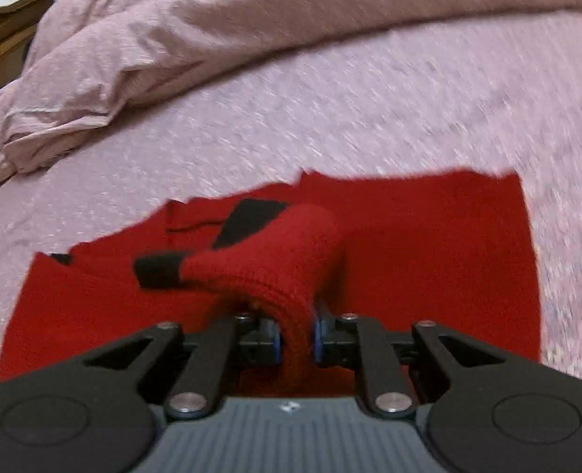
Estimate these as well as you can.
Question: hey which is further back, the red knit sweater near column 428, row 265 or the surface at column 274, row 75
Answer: The surface at column 274, row 75

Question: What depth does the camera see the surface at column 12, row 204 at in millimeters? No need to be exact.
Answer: About 532 millimeters

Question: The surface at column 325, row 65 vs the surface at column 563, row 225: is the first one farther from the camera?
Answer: Yes

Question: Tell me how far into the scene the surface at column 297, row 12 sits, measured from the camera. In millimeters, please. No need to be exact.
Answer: About 441 millimeters

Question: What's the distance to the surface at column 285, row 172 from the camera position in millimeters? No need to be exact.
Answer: About 329 millimeters

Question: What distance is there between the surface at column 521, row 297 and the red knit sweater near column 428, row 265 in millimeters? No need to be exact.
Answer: About 60 millimeters

